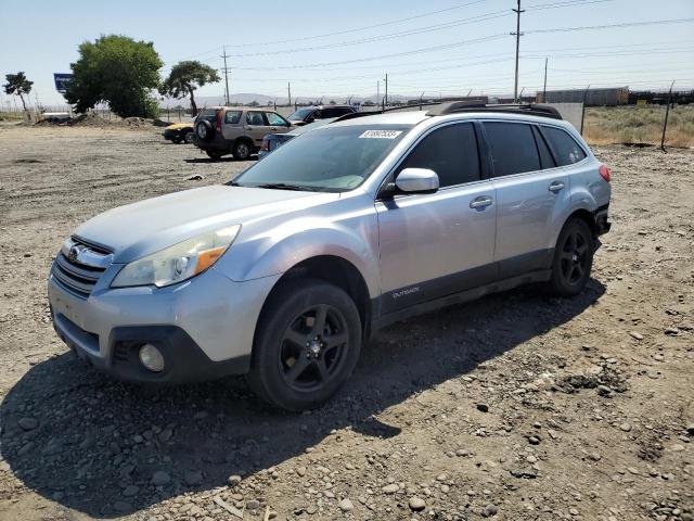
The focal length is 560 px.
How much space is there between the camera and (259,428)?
3.12 meters

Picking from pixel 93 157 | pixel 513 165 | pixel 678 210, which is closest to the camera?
pixel 513 165

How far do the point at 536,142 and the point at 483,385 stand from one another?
2.32m

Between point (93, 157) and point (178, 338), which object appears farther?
point (93, 157)

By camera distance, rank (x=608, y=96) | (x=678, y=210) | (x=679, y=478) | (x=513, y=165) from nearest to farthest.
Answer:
(x=679, y=478) < (x=513, y=165) < (x=678, y=210) < (x=608, y=96)

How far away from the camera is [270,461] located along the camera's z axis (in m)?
2.85

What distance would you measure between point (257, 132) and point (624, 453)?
1773 cm

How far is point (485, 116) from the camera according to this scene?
4449 mm

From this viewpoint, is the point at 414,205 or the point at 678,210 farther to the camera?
the point at 678,210

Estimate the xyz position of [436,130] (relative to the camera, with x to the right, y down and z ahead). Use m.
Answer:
(0.64, -0.92, 4.02)

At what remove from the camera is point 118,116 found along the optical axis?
2239 inches

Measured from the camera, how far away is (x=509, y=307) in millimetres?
4996

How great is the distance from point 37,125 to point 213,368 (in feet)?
183

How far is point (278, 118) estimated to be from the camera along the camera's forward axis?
20031mm

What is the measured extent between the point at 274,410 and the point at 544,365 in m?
1.91

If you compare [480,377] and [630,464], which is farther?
[480,377]

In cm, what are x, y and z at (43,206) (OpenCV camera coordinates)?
(-529, -94, 987)

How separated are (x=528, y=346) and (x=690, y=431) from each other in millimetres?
1275

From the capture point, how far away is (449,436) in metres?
3.06

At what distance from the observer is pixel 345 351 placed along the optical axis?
133 inches

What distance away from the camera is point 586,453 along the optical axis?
9.55ft

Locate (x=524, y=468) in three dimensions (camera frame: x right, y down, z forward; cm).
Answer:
(88, 103, 279)

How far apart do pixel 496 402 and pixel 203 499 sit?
180 centimetres
